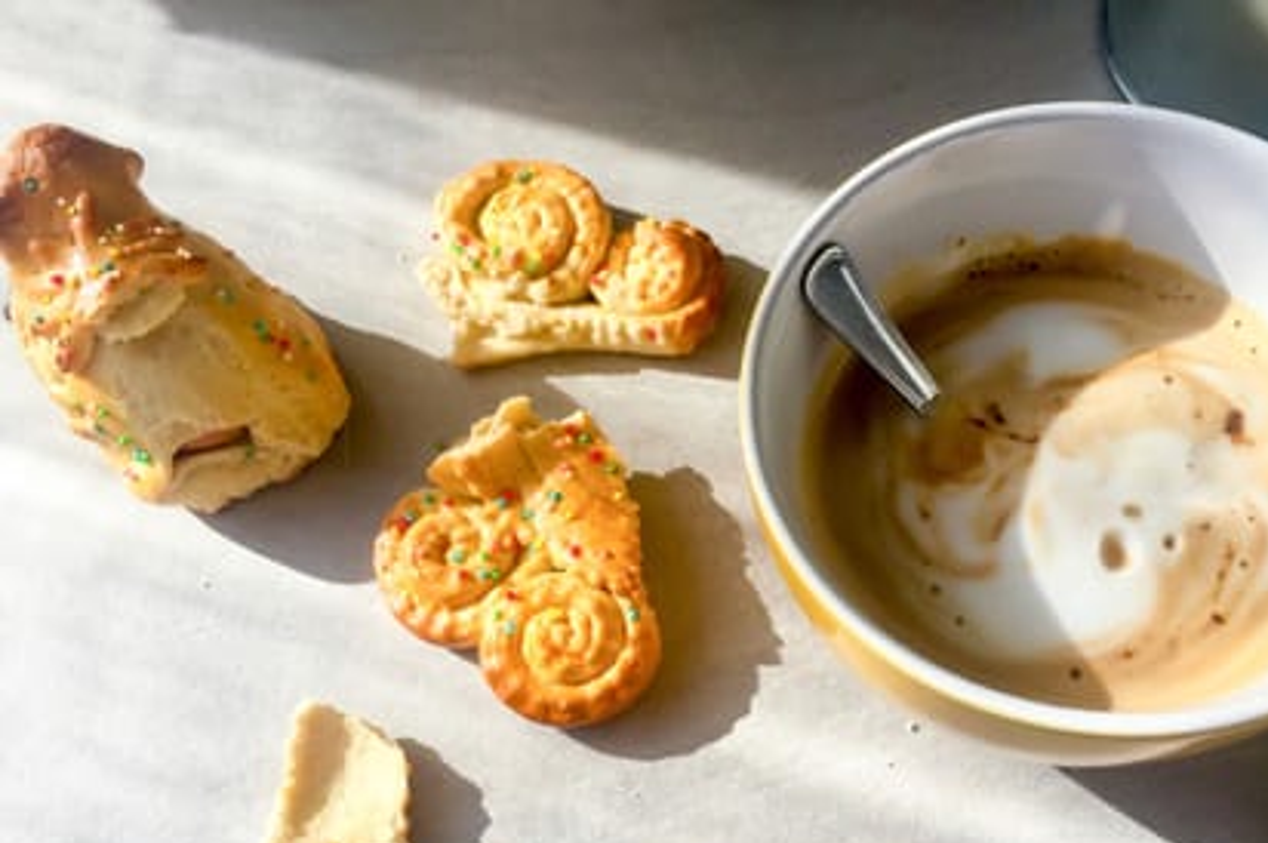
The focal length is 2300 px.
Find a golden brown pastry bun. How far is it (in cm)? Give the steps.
Position in the image: (564, 269)
Endpoints: (438, 241), (721, 303)
Size in pixels = √((721 - 438)² + (303 - 241)²) = 290 px
Real size ≈ 5.5 cm
Distance = focal length · real size / size in pixels = 2300 · 5.5 / 290 = 43.6 cm
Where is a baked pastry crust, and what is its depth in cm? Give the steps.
Position in the image: (527, 564)
Endpoints: (466, 441), (607, 718)
Size in pixels = √((607 - 466)² + (718 - 441)²) = 311 px
Real size ≈ 5.7 cm
Distance = focal length · real size / size in pixels = 2300 · 5.7 / 311 = 42.2 cm
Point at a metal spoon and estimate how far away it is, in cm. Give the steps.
Position in the image: (866, 324)
Endpoints: (814, 256), (930, 407)
Size in pixels = √((930 - 814)² + (407 - 256)²) = 190 px
Real size ≈ 3.2 cm
Distance = focal length · real size / size in pixels = 2300 · 3.2 / 190 = 38.7 cm
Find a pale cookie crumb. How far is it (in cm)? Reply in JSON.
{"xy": [333, 801], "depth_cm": 41.6}
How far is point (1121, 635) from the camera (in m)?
0.381
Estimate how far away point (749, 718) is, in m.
0.419
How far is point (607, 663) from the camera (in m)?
0.411
